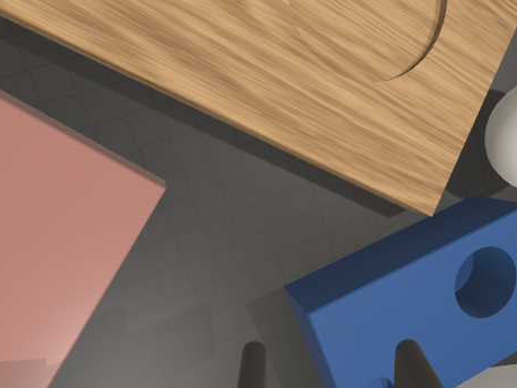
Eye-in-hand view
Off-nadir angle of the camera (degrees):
14
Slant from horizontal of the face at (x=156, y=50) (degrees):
0
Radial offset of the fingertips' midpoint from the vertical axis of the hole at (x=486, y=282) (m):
0.07
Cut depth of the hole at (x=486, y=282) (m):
0.02
